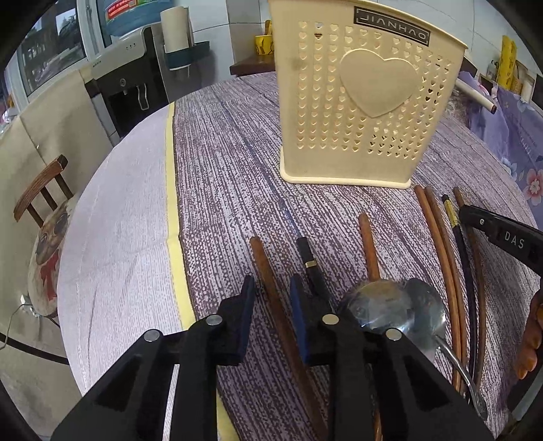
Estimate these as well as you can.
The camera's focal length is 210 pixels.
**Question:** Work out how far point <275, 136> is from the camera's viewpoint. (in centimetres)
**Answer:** 22.8 cm

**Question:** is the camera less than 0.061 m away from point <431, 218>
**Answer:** no

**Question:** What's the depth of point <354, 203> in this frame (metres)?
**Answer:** 0.162 m

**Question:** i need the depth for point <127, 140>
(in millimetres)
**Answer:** 269 mm

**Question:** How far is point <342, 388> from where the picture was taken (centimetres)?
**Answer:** 4.3 cm

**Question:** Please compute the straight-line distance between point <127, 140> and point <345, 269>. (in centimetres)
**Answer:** 37.0 cm

